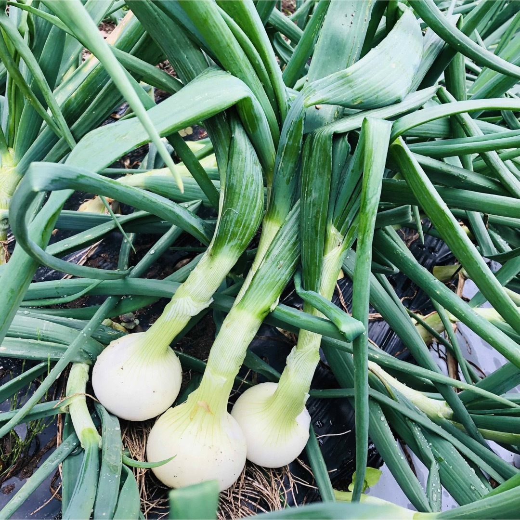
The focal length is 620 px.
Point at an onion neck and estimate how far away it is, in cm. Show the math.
Location: (304, 352)
Edge pixels: (280, 422), (338, 241)
Size in pixels = √((338 - 280)² + (422 - 241)²) = 190 px
Actual size ≈ 18.0 cm
Distance from the camera = focal length · actual size / size in pixels = 620 · 18.0 / 190 = 58.7 cm
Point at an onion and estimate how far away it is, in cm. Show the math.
Location: (197, 444)
Edge pixels: (148, 438), (245, 452)
Size in pixels = √((245 - 148)² + (452 - 438)²) = 98 px
Actual size ≈ 8.9 cm
Distance from the camera = focal length · actual size / size in pixels = 620 · 8.9 / 98 = 56.3 cm
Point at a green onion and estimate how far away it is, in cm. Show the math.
Location: (149, 354)
Edge pixels: (118, 414), (258, 164)
Size in pixels = √((258 - 118)² + (414 - 164)²) = 287 px
Actual size ≈ 26.7 cm
Distance from the camera = focal length · actual size / size in pixels = 620 · 26.7 / 287 = 57.7 cm
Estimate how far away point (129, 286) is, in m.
0.615
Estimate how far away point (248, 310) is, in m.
0.564
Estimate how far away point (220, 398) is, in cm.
57.0
